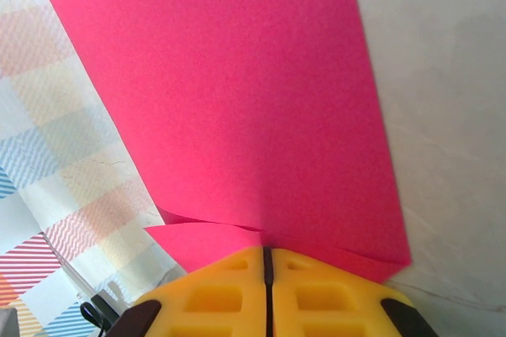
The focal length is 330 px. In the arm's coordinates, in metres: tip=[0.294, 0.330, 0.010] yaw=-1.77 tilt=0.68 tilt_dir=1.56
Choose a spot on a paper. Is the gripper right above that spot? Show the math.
Paper: pixel (221, 47)
Going straight down, the gripper lands at: (271, 262)
Offset right in the picture: about -0.011 m
Offset up in the picture: about 0.060 m
Picture right, in the arm's axes = (cos(yaw), sin(yaw)) = (cos(-1.77), sin(-1.77)) = (-0.198, -0.980)
Picture up, in the arm's axes = (-sin(yaw), cos(yaw)) = (0.980, -0.198)
Move = offset right * picture right + offset up * picture up = -0.011 * (-0.198, -0.980) + 0.060 * (0.980, -0.198) = (0.061, -0.001) m
New position = tip + move = (0.294, 0.330) + (0.061, -0.001) = (0.355, 0.329) m
Distance to move = sqrt(0.061^2 + (-0.001)^2) = 0.061 m
Lined up (within 0.02 m)? 0.061 >= 0.02, so no
